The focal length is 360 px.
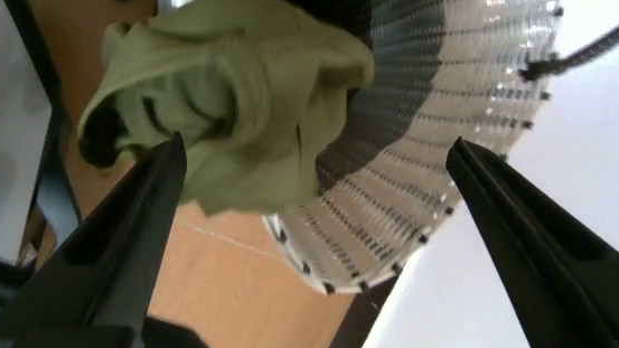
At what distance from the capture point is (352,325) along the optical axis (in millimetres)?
817

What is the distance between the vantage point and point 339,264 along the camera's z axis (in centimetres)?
34.7

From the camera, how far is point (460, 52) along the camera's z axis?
0.433 m

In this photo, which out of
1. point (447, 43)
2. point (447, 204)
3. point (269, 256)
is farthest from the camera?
point (269, 256)

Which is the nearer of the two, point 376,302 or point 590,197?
point 590,197

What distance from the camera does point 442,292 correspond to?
2.512 ft

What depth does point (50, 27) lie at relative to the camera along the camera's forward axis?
0.493 m

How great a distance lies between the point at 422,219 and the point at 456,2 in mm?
262

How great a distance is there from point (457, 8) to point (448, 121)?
134 mm

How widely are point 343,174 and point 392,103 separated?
0.427 ft

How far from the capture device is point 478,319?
0.706 meters

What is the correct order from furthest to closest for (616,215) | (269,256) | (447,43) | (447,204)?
(269,256)
(616,215)
(447,43)
(447,204)

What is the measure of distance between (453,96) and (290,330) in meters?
0.605

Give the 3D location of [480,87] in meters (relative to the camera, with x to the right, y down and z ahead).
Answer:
(0.188, -0.095, 0.405)

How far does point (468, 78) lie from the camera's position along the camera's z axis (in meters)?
0.421

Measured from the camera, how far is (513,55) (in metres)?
0.373

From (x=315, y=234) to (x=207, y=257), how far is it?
1.259 ft

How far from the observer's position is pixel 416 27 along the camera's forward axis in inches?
19.53

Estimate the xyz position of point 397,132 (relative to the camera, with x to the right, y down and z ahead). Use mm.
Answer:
(115, -54, 481)

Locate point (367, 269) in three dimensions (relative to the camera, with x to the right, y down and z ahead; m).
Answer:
(0.053, 0.087, 0.336)

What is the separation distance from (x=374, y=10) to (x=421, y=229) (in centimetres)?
37.0

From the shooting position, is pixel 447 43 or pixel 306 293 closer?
pixel 447 43

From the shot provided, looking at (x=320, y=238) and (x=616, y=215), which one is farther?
(x=616, y=215)
